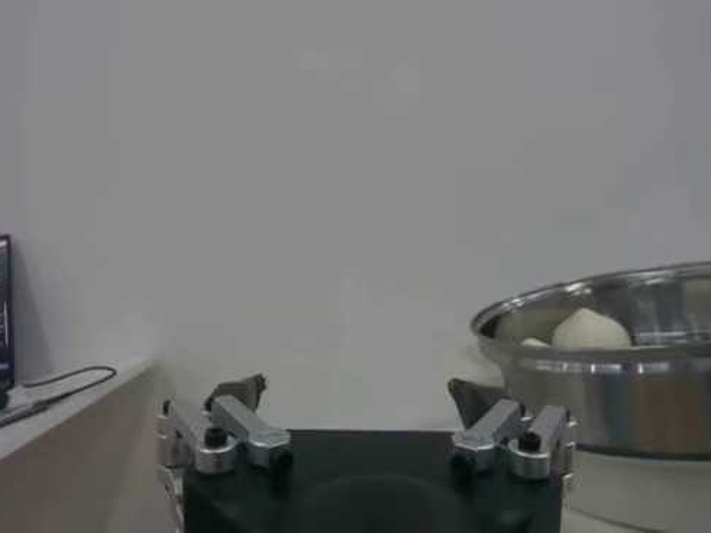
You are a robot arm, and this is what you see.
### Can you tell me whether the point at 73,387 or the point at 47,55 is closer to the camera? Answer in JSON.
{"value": "point at 73,387"}

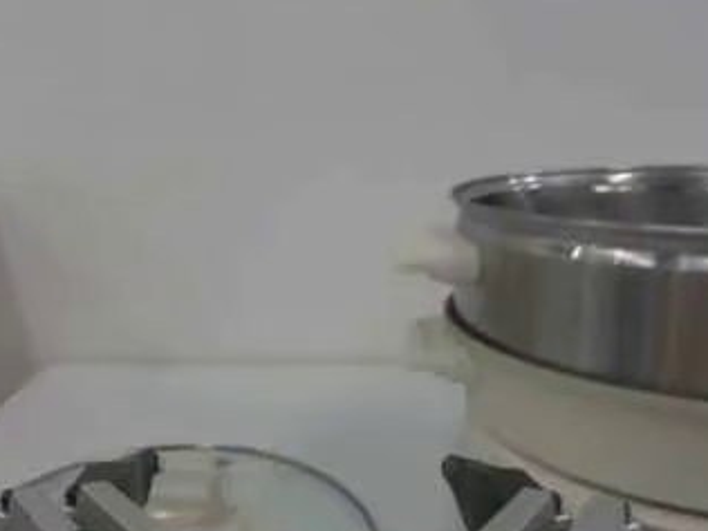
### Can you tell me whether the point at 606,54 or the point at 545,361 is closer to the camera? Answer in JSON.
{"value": "point at 545,361"}

